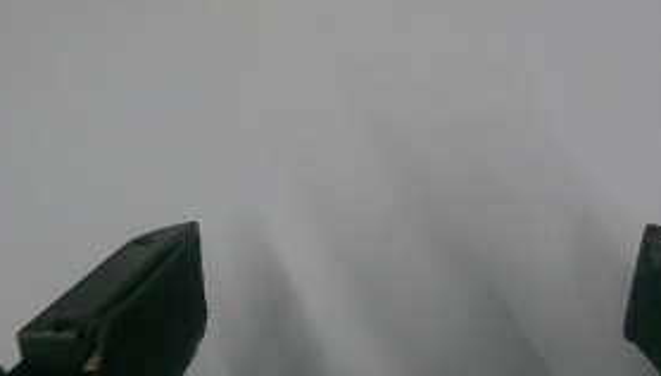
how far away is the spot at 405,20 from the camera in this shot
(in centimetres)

Its depth is about 17.7 cm.

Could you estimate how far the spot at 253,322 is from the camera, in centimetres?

Looks like 12.9 cm.

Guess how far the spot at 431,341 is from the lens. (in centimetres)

The depth is 12.3 cm.

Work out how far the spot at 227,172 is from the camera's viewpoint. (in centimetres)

Depth: 15.2 cm.

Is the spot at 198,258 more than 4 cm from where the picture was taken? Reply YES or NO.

YES

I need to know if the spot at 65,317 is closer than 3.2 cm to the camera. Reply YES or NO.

NO

